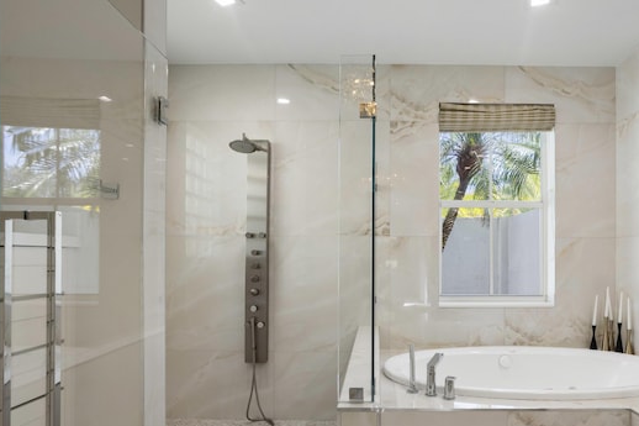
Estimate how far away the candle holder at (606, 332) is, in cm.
308.0
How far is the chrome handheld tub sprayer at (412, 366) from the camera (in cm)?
219.8
